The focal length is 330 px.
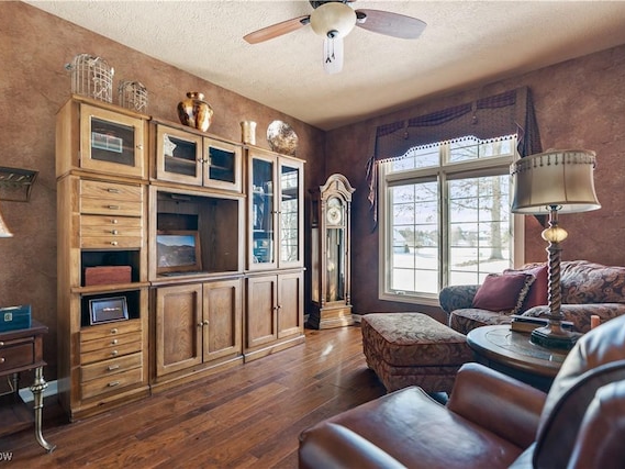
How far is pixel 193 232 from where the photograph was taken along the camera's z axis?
3152 millimetres

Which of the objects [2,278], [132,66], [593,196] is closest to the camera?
[593,196]

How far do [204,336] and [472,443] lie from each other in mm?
2157

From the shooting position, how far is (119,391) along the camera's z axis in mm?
2198

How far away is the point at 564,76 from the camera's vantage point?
3128mm

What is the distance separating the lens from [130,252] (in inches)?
95.2

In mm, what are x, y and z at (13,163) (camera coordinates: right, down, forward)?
(-2047, -489, 2164)

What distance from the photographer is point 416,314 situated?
2.89 meters

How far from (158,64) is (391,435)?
11.0ft

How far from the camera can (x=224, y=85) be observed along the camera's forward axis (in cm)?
347

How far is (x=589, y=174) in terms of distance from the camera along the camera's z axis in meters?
1.51

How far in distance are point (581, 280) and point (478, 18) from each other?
2.11 meters

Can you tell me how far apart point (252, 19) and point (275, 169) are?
1.37m

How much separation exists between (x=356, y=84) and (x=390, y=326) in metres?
2.53

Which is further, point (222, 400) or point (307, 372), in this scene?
point (307, 372)

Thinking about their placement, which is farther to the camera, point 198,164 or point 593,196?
point 198,164

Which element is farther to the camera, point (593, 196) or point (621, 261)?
point (621, 261)

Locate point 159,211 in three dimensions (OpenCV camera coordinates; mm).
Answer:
(-1381, -209, 2894)

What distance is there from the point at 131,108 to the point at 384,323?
2.63 metres

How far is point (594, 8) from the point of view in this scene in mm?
2395

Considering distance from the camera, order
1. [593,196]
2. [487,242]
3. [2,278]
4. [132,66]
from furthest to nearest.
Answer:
[487,242] → [132,66] → [2,278] → [593,196]

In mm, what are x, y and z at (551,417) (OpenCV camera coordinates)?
(438, 336, 610)

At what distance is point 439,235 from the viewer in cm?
397
